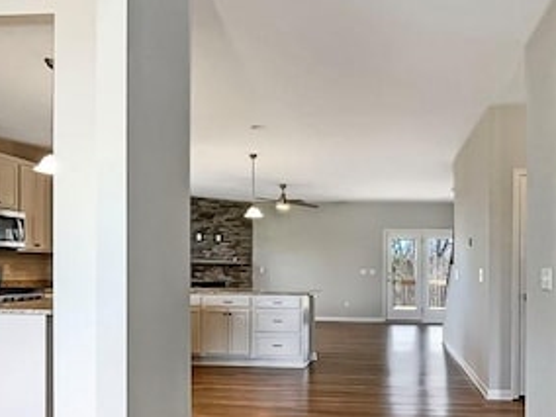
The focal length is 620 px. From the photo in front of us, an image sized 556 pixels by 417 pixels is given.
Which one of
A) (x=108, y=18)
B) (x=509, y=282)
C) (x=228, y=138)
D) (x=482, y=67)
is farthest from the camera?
(x=228, y=138)

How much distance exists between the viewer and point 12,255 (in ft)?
23.8

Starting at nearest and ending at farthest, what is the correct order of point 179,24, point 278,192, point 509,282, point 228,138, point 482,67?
point 179,24 < point 482,67 < point 509,282 < point 228,138 < point 278,192

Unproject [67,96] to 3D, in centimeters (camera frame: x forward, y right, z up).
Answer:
(300, -96, 51)

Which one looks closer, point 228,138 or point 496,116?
point 496,116

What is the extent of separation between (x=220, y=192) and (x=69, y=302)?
8814 mm

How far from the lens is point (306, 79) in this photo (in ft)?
14.6

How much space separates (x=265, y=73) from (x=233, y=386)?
2.91 metres

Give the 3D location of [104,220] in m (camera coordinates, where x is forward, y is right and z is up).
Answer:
(2.23, -0.60, -0.05)

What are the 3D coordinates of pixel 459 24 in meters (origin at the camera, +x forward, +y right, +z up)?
(3.44, 1.02, 1.02)

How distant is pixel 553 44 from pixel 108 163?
7.53ft

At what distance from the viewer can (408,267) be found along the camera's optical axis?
12.4m

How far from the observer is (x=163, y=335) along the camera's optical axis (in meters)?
2.52

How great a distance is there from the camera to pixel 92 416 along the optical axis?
2.92 m

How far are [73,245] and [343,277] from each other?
9.90 metres

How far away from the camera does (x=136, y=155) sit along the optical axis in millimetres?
2304

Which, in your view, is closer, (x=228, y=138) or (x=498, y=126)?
(x=498, y=126)

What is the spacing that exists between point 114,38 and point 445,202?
10810mm

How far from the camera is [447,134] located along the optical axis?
19.9ft

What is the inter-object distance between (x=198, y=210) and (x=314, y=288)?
112 inches

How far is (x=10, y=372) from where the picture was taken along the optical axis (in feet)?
12.8

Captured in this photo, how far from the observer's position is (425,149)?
688 cm

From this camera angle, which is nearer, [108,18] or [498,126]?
[108,18]
